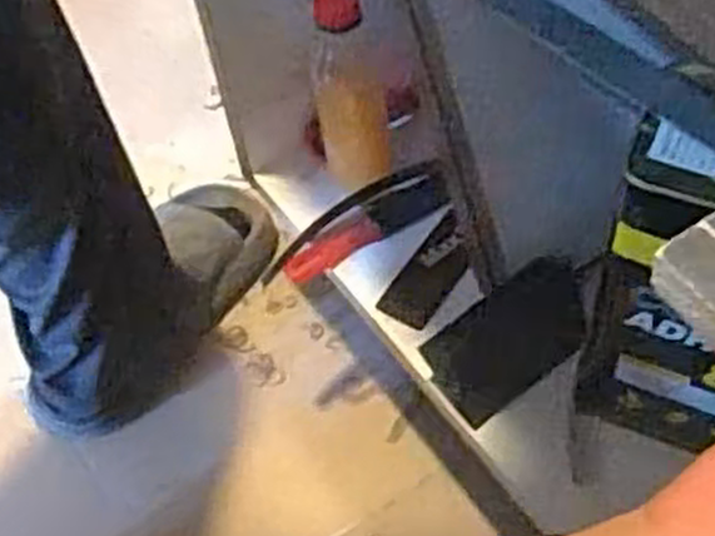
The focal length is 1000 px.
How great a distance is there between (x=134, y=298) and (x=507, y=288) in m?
0.339

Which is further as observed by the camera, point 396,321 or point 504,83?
point 396,321

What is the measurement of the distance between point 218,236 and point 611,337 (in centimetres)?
39.5

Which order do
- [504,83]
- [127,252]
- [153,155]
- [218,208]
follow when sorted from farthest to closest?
[153,155] → [218,208] → [127,252] → [504,83]

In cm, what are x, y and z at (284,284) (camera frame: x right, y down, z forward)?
(-6.5, 1.8, 92.8)

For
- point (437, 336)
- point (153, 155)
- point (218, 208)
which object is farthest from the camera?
point (153, 155)

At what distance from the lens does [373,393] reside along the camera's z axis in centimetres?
86.4

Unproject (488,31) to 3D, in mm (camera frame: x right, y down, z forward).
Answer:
(80, -138, 611)

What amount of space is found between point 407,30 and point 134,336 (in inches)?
14.63

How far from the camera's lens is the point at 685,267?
10.99 inches

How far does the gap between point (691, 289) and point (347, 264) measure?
18.91 inches

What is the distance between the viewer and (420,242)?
29.68 inches

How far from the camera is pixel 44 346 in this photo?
775mm

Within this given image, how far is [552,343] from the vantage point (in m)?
0.668

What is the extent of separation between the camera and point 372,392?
864mm

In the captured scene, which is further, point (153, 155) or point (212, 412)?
point (153, 155)

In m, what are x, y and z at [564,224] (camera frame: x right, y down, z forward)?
(0.137, -0.027, 0.658)

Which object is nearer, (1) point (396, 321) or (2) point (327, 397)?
(1) point (396, 321)

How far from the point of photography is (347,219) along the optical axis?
765mm

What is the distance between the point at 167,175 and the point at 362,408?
34.3 centimetres

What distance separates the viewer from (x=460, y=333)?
2.267ft

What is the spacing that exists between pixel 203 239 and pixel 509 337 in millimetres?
323

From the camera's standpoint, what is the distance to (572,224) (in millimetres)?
653
